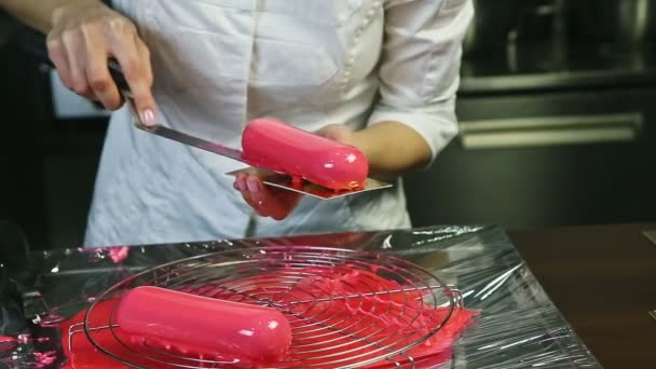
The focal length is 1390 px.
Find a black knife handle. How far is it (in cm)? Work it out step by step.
Position in the image: (42, 56)
Edges: (16, 39), (126, 80)
Size in the image = √((126 - 16)² + (80 - 39)²) = 117 px
True size ≈ 12.0 cm
Distance from the camera = focal length × true size / size in the image = 1390 × 12.0 / 117 = 142.6 cm
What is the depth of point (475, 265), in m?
1.178
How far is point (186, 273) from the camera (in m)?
1.183
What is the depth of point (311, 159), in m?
1.124
